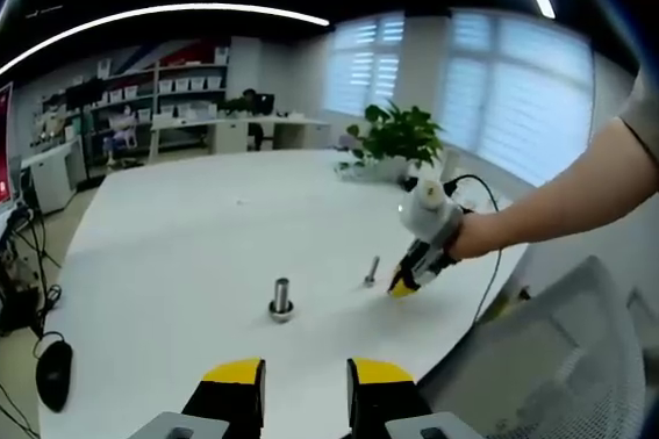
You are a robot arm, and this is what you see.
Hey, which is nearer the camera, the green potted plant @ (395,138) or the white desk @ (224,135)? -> green potted plant
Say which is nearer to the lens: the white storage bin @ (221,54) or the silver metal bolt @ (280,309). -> silver metal bolt
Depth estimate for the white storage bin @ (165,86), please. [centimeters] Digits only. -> 339.6
